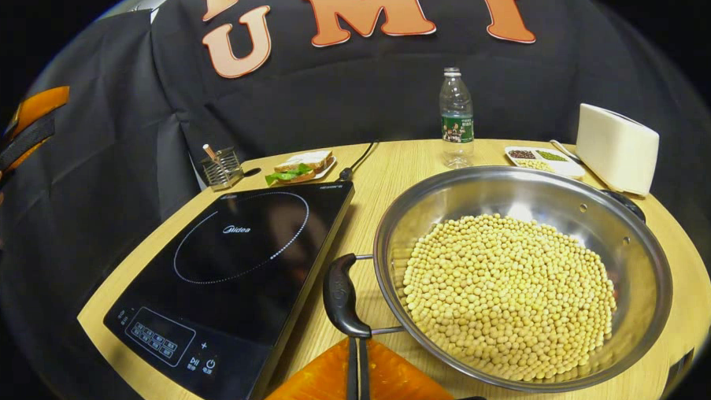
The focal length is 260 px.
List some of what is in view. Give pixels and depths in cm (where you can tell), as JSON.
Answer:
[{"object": "wire holder", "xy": [220, 168]}, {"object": "water bottle", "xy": [456, 116]}, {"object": "white toaster", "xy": [617, 149]}, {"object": "plate", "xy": [325, 171], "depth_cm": 51.3}, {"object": "steel pot", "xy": [479, 194], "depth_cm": 27.6}, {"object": "black induction cooktop", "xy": [227, 257], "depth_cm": 24.3}]

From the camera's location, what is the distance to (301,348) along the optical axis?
0.178 m

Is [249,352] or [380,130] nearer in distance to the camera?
[249,352]

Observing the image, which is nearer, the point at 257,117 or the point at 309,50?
the point at 309,50

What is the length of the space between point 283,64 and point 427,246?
73.8cm

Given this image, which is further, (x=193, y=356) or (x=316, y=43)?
(x=316, y=43)

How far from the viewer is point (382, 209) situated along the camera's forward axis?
370mm

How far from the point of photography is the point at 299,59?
640 mm

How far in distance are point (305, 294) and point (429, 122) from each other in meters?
0.654

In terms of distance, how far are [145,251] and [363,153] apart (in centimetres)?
56.3

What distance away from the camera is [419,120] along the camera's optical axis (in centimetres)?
68.9

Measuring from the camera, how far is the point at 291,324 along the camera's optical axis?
163 millimetres

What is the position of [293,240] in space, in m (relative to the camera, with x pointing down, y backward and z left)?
(0.047, -0.253, 0.065)

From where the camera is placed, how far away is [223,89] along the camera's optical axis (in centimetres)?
70.9

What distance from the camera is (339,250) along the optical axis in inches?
11.86

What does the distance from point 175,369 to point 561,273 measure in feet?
1.178

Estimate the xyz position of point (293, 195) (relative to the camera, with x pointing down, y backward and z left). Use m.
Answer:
(-0.008, -0.352, 0.088)

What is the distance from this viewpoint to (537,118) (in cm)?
56.7
